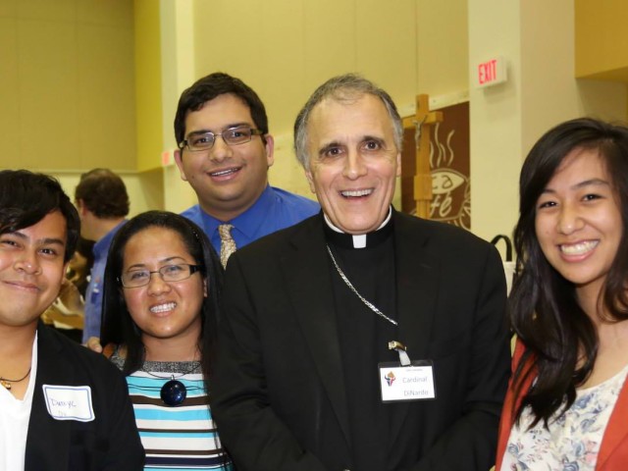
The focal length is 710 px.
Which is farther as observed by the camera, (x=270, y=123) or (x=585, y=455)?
(x=270, y=123)

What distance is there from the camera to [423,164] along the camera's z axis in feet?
19.4

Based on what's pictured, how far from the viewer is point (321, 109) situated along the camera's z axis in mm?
2107

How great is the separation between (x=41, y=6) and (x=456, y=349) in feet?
37.9

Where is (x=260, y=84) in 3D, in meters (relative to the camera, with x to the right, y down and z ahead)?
(-0.70, -1.97, 9.31)

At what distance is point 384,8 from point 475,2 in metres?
1.86

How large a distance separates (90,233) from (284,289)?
3877 millimetres

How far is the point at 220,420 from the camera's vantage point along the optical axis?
2.00m

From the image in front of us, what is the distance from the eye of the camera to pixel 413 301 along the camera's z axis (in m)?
2.01

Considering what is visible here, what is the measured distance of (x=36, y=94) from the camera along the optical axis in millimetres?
11695

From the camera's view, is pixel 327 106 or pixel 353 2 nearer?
pixel 327 106

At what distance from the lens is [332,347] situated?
1956 millimetres

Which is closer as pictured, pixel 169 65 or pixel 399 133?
pixel 399 133

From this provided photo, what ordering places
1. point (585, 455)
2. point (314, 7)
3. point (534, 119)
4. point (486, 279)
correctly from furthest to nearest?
point (314, 7) → point (534, 119) → point (486, 279) → point (585, 455)

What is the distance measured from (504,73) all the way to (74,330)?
399 cm

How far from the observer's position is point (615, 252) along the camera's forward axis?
180cm

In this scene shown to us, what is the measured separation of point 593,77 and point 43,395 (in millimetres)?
4515

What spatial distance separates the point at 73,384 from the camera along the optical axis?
2.11 meters

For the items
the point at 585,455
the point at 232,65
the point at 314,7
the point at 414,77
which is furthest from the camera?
the point at 232,65

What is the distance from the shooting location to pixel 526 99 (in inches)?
200

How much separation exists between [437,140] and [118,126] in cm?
756

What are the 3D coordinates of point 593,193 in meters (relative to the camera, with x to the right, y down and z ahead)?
(0.71, -0.11, 1.81)

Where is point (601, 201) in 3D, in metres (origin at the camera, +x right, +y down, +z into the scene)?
(0.73, -0.09, 1.80)
